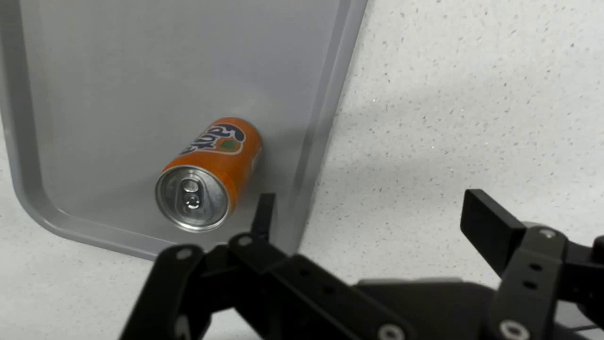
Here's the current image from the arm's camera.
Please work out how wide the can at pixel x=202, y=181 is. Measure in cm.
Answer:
5.3 centimeters
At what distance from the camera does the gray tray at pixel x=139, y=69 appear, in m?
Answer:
0.310 meters
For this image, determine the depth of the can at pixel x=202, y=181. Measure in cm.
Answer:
23.2 centimeters
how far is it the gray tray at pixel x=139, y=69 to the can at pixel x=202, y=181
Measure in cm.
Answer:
14.8 centimeters
